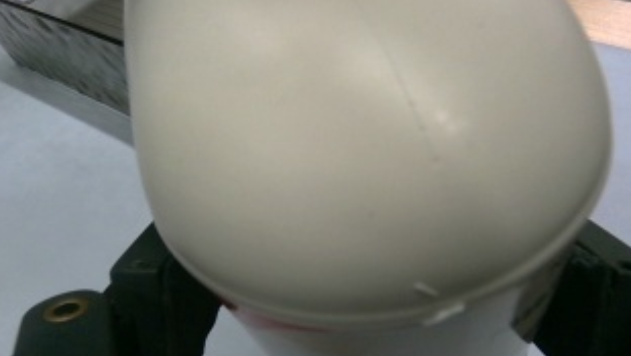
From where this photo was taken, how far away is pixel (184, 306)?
7.6cm
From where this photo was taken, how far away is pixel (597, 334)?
7.0cm
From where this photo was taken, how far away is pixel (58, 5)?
38.9cm
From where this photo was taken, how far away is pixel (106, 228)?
26.0cm
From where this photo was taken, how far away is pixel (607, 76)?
28.5cm
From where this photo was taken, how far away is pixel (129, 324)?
7.1cm
